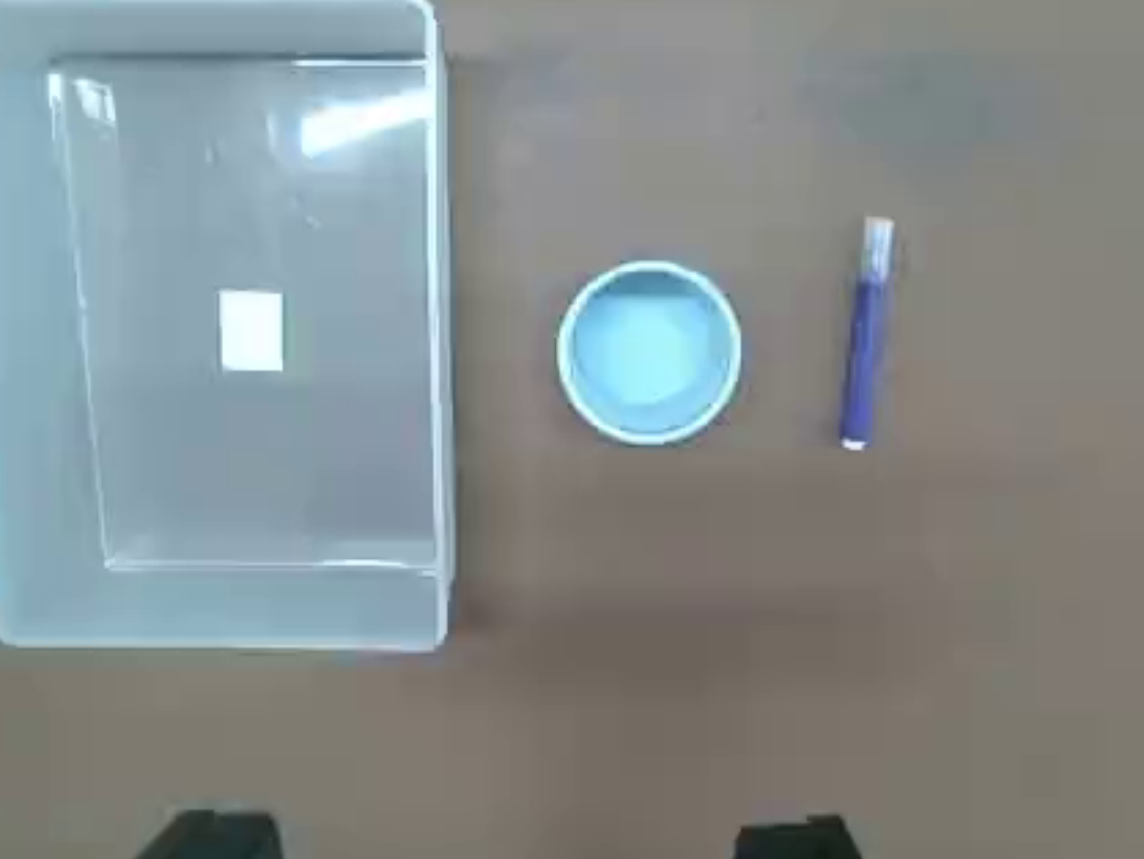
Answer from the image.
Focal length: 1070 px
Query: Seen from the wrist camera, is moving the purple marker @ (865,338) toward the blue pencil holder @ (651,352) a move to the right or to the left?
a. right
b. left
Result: b
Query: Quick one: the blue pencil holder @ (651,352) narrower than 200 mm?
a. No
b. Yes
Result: b
